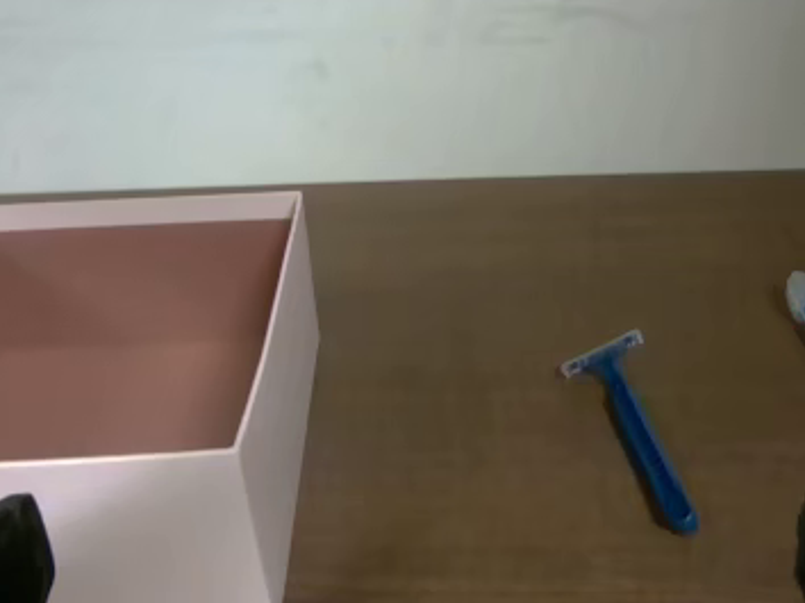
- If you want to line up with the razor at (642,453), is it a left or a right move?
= right
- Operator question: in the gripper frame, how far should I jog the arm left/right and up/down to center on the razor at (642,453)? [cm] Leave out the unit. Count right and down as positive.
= 10.5, 14.0
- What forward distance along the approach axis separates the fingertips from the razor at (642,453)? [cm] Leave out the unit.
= 19.0
